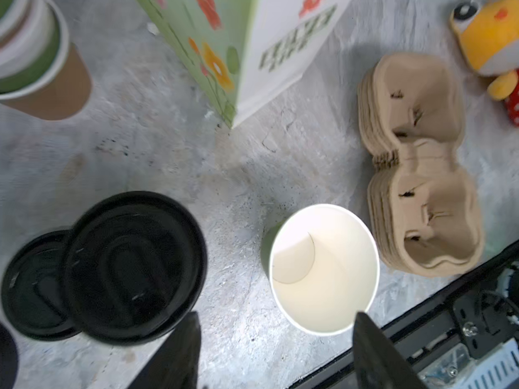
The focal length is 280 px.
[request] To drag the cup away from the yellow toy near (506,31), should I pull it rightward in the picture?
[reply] no
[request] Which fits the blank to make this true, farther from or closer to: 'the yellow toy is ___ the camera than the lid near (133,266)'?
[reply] farther from
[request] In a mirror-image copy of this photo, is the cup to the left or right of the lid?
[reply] left
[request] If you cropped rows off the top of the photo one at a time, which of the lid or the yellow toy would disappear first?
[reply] the yellow toy
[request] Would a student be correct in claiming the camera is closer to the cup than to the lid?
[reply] no
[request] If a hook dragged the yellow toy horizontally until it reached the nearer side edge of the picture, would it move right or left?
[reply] right
